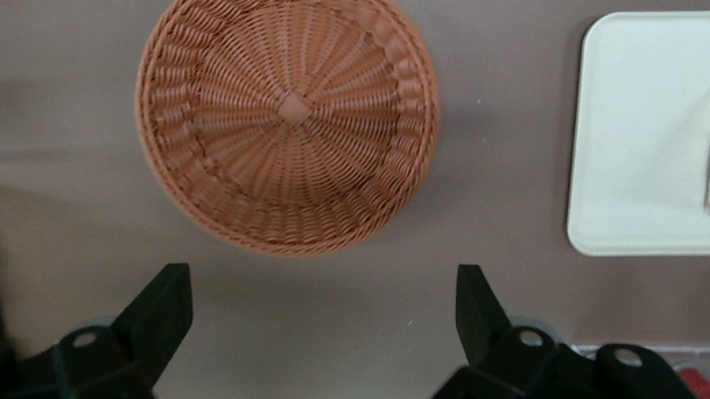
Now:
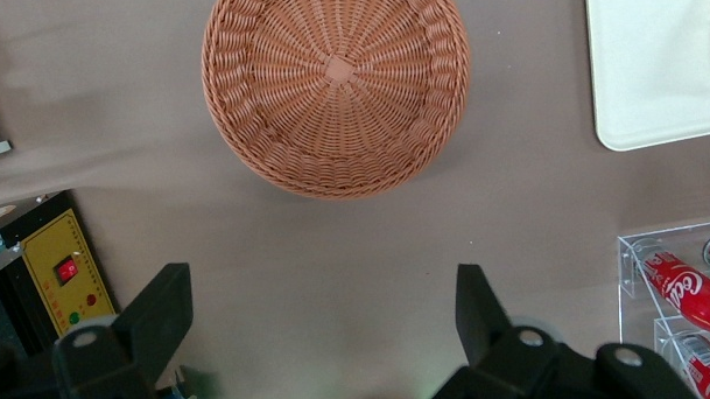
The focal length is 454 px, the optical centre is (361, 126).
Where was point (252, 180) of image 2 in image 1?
[179, 210]
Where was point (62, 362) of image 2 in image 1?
on the gripper
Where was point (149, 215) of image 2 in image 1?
[57, 228]
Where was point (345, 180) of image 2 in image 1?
[278, 233]
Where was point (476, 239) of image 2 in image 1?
[416, 321]
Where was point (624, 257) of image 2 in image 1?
hidden
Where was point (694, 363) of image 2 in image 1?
out of view
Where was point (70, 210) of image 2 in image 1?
out of view
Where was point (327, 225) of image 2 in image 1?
[253, 275]
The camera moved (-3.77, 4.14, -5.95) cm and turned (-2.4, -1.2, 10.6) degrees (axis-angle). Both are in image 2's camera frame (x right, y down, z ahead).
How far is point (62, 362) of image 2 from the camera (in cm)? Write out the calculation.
Same point in image 1: it moves with the camera, so can't triangulate
Depth by eye ≈ 9.7 cm
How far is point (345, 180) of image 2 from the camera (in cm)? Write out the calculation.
Same point in image 1: (278, 233)
Lens distortion: small
With the camera's turn undone = (278, 233) rotated by (2.4, 1.2, -10.6) degrees = (308, 225)
Disparity in y = 225 − 180 = 45 px
Pixels from centre = 225 − 126 = 99 px
Depth = (focal length × move down − pixels from centre × move ahead) / disparity = (454 × 4.14 − 99 × (-5.95)) / 45 = (1879.56 − (-589.05)) / 45 = 2468.61 / 45 = 54.9 cm
